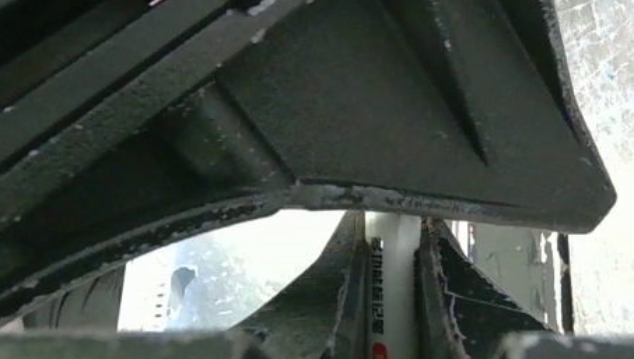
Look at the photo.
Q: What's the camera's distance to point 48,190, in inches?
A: about 2.7 in
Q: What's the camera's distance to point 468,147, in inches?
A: about 4.2 in
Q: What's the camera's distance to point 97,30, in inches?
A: about 2.9 in
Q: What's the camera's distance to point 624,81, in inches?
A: about 12.2 in
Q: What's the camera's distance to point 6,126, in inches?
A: about 2.6 in
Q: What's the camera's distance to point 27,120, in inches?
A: about 2.7 in
